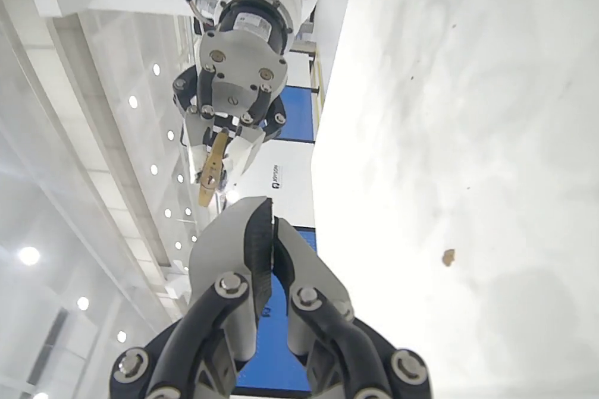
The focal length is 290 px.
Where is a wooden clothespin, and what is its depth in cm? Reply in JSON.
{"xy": [209, 173], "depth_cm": 18.9}
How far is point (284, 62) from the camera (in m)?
0.231
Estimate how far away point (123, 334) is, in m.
4.844
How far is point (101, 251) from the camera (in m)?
4.400
